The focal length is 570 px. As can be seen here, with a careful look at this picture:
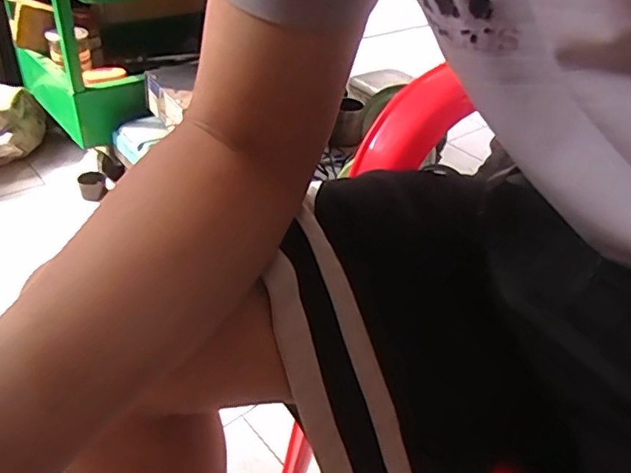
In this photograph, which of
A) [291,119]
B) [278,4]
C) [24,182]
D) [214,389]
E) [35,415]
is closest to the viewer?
[35,415]

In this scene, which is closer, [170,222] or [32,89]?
[170,222]

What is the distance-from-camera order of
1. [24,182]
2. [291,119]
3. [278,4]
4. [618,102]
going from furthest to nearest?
[24,182] → [291,119] → [278,4] → [618,102]

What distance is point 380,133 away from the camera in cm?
46.5

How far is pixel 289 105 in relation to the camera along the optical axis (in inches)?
11.74

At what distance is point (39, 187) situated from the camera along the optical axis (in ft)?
4.104

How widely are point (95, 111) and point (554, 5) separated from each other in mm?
1139

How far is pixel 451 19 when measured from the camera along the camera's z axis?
218 mm

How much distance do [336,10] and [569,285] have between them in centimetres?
18.5

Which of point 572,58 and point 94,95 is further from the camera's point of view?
point 94,95

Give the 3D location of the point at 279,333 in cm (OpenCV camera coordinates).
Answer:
(-2.0, 5.6, 33.3)

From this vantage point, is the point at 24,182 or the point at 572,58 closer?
the point at 572,58

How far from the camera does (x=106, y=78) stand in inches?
46.26

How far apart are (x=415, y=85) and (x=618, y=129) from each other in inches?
12.03

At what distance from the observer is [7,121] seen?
1.248 meters

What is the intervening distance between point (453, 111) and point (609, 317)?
24.2 cm

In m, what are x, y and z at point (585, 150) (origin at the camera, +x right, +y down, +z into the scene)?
(0.106, -0.034, 0.217)

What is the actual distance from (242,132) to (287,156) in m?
0.031

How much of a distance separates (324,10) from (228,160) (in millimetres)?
90

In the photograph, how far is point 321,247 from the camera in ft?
1.146

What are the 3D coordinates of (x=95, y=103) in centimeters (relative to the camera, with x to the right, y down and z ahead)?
(-44.8, -27.3, 115.6)

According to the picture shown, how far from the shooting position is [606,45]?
0.559 feet

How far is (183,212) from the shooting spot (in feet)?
0.933
